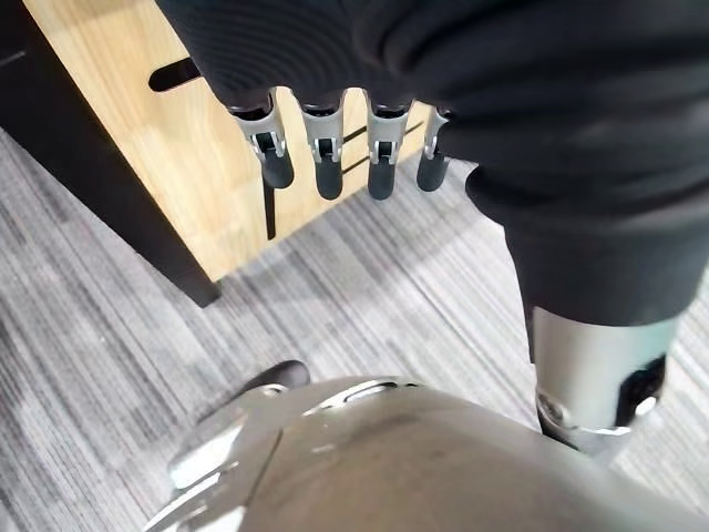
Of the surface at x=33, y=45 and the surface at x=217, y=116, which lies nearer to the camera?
surface at x=33, y=45
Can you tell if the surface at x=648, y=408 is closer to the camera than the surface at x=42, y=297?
Yes.
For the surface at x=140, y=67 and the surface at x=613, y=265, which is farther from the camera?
surface at x=140, y=67
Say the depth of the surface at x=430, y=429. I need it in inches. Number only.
5.1
